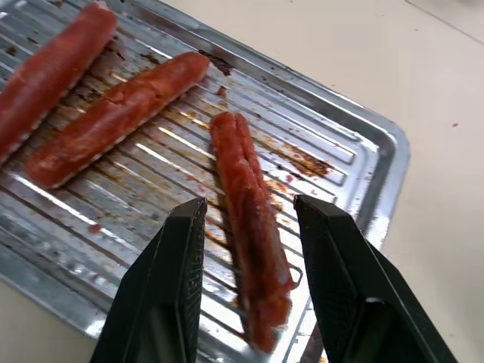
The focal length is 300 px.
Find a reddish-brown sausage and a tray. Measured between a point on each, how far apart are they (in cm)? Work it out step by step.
Reddish-brown sausage: at (268, 283), depth ~ 11.9 cm
Tray: at (71, 240), depth ~ 12.3 cm
Offset across the image ~ 8.3 cm
Depth offset = 12.3 - 11.9 = 0.4 cm
Straight-line distance = sqrt(offset across the image**2 + depth offset**2) = sqrt(8.3**2 + 0.4**2) = 8.3 cm
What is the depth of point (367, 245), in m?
0.07
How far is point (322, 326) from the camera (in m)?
0.07
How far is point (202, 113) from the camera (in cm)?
16.3
